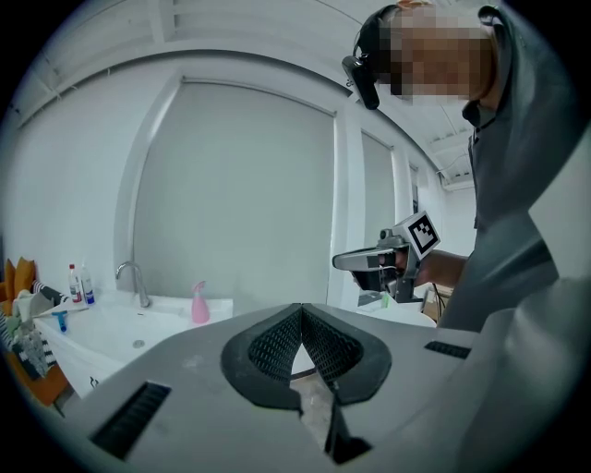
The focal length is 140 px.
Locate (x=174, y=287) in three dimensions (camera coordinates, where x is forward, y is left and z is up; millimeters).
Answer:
(750, 843, -358)

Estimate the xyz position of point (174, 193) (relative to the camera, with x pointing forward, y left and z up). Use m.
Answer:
(0.745, 0.835, 0.290)

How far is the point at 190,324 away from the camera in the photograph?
1.659ft

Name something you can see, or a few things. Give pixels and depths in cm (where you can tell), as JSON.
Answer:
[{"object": "bottles", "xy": [76, 283]}, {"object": "faucet", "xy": [142, 290]}, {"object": "pink spray bottle", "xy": [199, 304], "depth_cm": 55.1}]

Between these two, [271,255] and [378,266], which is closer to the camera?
[378,266]

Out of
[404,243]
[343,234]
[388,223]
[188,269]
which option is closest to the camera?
[404,243]

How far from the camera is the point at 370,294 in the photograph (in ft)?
5.590

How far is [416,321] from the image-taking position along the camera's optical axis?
1.005m

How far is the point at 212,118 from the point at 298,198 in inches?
37.93

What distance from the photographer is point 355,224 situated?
1092mm

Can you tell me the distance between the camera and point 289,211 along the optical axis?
1.064 metres

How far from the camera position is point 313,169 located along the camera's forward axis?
113.9cm

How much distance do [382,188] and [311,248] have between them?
1.196m

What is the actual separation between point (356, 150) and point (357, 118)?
44.8cm

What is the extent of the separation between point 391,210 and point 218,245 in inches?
74.67

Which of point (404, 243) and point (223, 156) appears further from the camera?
point (223, 156)

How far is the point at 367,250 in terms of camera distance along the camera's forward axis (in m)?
0.235

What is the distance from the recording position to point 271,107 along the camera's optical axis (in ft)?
3.210
